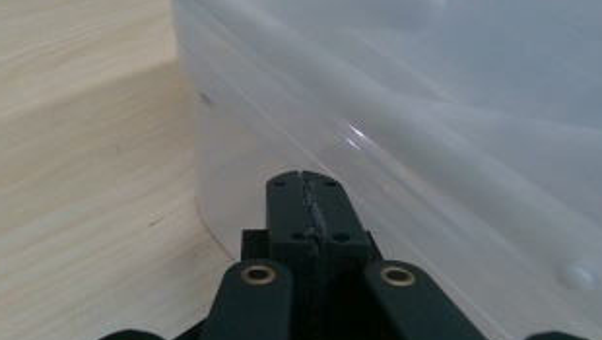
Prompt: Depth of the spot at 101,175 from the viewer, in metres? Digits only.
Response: 0.207

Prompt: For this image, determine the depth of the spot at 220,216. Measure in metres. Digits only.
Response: 0.198

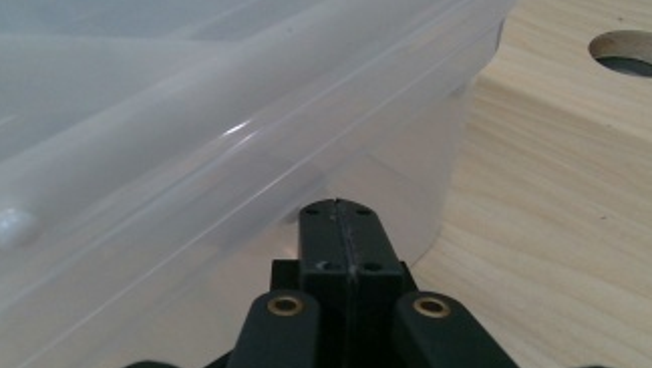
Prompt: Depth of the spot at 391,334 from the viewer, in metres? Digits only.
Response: 0.080

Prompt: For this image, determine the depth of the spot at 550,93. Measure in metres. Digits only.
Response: 0.250

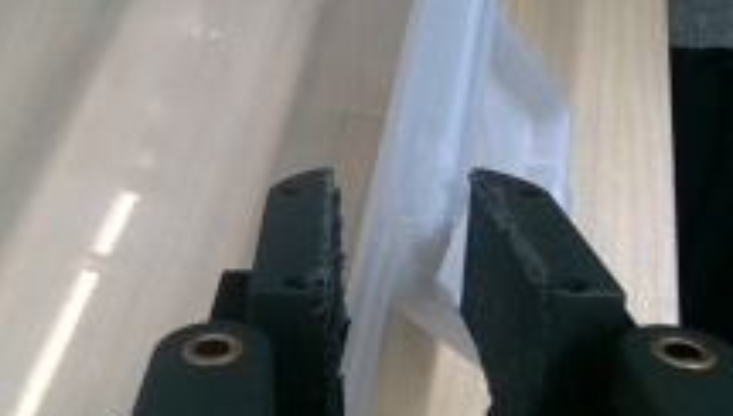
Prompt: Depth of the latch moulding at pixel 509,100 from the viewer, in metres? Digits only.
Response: 0.164

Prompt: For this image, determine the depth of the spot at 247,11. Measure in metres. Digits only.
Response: 0.259

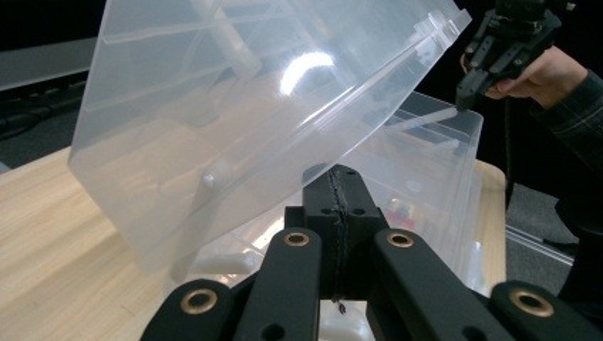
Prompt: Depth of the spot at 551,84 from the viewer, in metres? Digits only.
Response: 0.373

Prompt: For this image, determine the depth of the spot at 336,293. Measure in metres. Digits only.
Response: 0.083

